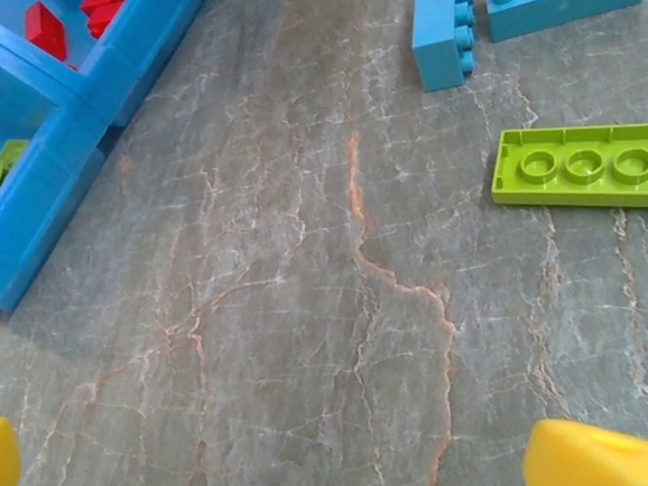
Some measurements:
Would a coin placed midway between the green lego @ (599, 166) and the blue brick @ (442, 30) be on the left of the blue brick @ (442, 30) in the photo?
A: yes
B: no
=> B: no
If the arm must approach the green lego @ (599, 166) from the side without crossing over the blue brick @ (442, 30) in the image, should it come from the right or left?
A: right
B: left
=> A: right
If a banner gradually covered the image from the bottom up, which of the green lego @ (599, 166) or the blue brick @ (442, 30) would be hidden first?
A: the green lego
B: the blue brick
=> A: the green lego
